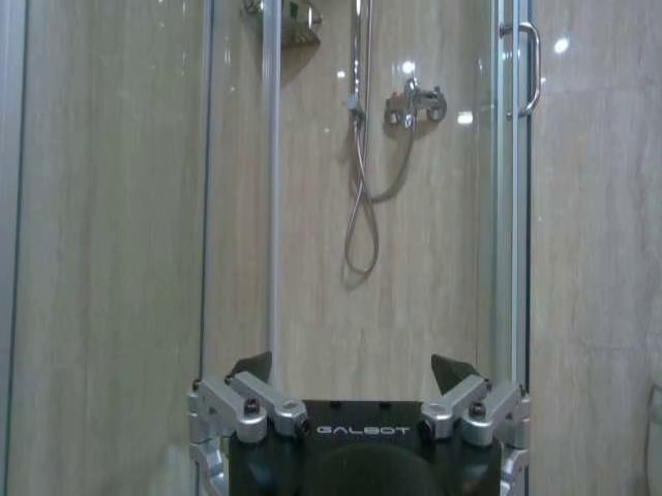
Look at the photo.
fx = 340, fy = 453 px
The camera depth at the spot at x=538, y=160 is 963 mm.
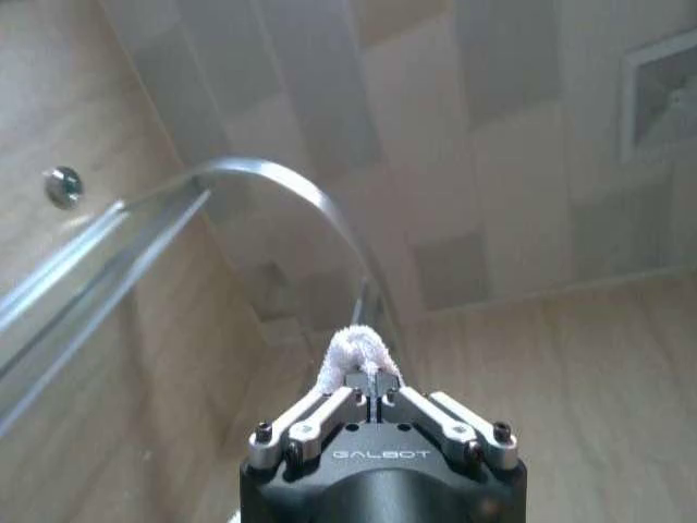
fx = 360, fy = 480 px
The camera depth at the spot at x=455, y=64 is 1028 mm.
